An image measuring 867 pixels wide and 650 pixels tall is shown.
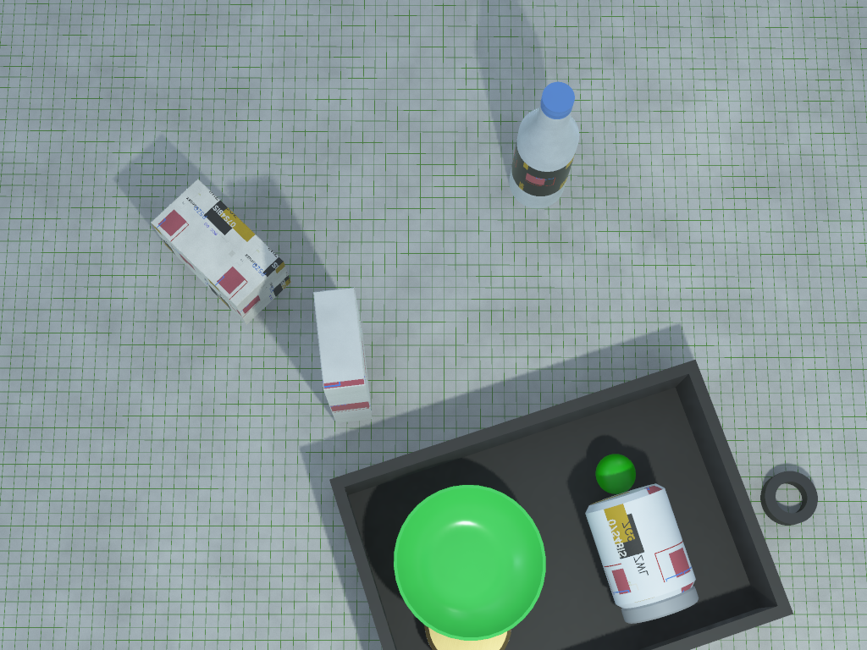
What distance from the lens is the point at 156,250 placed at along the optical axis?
142.4 cm

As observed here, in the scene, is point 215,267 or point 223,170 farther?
point 223,170

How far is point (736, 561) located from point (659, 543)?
0.457 ft

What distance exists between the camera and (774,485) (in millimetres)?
1353

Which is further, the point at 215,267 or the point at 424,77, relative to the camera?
the point at 424,77

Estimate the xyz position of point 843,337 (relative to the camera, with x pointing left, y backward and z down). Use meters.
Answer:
(-0.432, -1.410, 0.013)

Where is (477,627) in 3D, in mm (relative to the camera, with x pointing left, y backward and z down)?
(-42, -1277, 289)

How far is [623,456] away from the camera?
1328 millimetres

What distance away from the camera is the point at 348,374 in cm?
120.5

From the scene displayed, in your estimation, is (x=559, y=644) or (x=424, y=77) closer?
(x=559, y=644)

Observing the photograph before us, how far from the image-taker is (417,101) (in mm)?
1467

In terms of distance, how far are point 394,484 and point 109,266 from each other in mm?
383

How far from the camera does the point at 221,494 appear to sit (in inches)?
53.73

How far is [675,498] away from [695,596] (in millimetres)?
127

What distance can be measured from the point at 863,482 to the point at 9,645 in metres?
0.877

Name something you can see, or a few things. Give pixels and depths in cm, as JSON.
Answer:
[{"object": "box", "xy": [342, 355], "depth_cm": 120.9}, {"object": "jar", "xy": [643, 553], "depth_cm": 125.1}]

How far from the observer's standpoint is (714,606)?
134.1 centimetres

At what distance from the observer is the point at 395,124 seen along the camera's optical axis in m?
1.460
